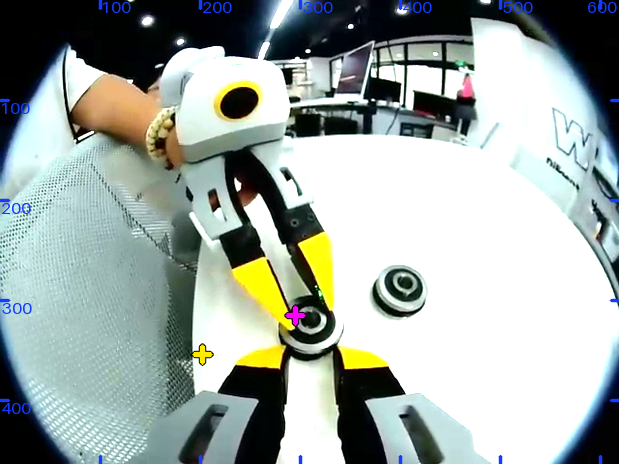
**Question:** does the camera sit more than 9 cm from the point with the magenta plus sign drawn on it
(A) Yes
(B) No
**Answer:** (A) Yes

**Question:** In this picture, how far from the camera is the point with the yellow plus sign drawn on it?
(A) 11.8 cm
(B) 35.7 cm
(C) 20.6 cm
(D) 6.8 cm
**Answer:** (A) 11.8 cm

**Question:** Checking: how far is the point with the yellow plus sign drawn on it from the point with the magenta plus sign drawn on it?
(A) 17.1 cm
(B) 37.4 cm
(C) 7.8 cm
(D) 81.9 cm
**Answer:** (C) 7.8 cm

